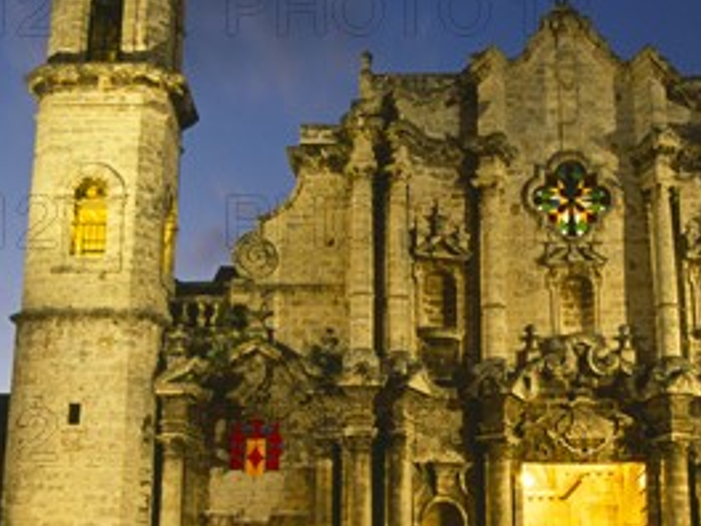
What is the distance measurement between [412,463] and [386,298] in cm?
387

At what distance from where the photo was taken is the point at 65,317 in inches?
1081

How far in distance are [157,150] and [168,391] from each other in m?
5.61

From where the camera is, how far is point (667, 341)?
2804 centimetres

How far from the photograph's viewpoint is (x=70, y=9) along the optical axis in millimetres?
29924

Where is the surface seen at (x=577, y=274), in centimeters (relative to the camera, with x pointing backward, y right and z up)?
(-2990, 554, -29)

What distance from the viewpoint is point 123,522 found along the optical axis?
26.0 metres

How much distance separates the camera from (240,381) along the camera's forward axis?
28.3m

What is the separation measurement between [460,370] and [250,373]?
487 cm

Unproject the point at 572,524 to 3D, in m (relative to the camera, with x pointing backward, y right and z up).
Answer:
(-32.80, 5.95, -7.05)

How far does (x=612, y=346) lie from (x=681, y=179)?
4.92m

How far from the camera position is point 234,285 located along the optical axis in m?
29.5

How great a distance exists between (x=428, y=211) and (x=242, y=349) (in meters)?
5.83

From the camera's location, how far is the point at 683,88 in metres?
31.3

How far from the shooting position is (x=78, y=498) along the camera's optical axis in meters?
26.2

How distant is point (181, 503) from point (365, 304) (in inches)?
234

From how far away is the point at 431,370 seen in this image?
29.2 m

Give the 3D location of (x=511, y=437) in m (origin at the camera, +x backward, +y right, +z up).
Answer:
(-27.64, 3.61, -3.92)
